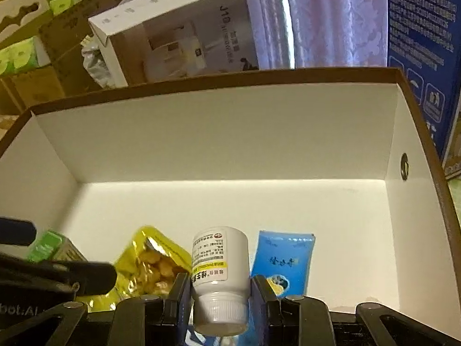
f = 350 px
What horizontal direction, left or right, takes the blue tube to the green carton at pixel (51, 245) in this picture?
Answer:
left
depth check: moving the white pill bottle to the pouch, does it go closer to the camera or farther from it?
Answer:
farther
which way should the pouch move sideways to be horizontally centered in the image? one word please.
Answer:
right
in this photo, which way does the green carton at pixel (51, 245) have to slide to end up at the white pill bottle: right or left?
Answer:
right
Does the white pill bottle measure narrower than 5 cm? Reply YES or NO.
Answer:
YES.
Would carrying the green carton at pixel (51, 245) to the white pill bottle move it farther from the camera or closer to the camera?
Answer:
closer
